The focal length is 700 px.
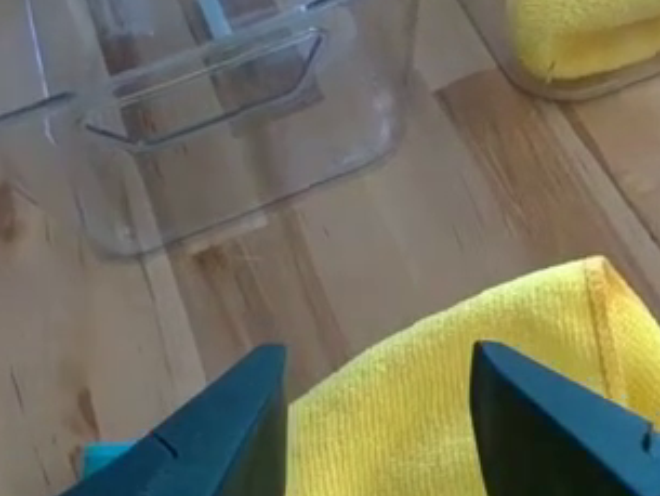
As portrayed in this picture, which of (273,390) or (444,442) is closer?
(273,390)

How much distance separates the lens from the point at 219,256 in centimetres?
28.8

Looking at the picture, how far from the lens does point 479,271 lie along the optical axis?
272 mm

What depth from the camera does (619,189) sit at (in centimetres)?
28.2

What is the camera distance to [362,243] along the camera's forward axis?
284mm

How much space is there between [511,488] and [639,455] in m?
0.02

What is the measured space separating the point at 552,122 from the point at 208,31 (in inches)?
6.69

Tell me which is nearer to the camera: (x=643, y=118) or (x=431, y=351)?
(x=431, y=351)

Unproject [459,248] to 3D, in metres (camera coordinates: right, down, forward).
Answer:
(0.051, 0.000, 0.278)

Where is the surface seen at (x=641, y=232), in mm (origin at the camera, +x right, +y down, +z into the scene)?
(120, -6, 272)

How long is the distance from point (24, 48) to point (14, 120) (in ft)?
0.61

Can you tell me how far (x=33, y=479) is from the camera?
254mm

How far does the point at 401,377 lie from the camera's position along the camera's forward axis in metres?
0.21

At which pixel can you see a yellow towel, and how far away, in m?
[401, 438], 0.203 m

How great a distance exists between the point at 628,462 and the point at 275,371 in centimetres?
4.5

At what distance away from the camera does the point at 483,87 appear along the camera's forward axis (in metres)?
0.31

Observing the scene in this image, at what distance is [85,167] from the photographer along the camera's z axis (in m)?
0.23

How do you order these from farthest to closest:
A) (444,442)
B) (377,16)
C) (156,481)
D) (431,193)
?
1. (431,193)
2. (377,16)
3. (444,442)
4. (156,481)
